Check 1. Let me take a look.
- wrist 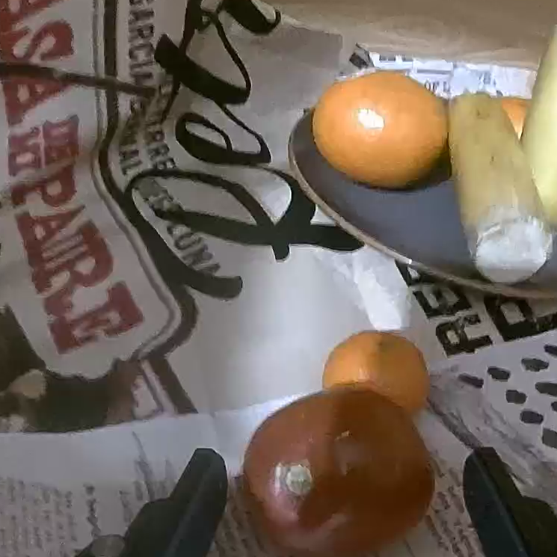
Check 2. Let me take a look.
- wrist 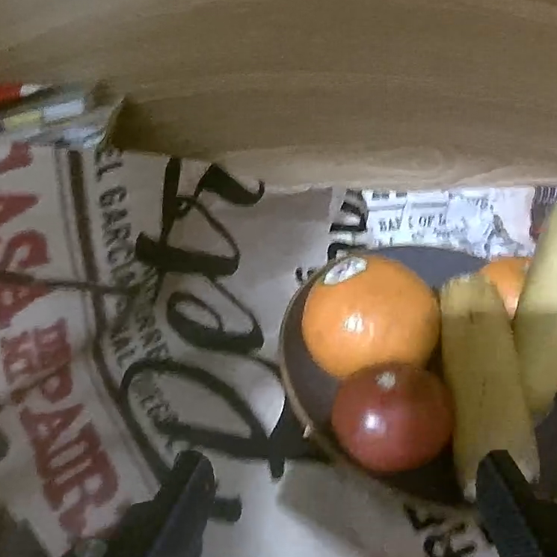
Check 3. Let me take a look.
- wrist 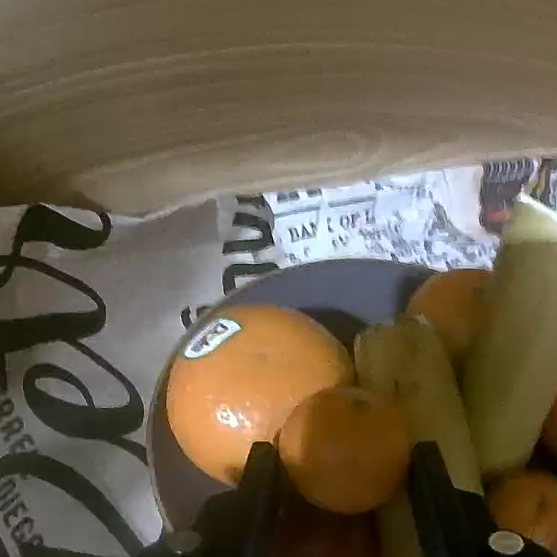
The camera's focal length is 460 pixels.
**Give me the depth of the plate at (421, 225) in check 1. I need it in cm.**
Approximately 21.3 cm.

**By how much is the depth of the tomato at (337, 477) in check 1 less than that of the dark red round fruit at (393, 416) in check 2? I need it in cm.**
7.0 cm.

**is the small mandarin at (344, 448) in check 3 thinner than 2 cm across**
No.

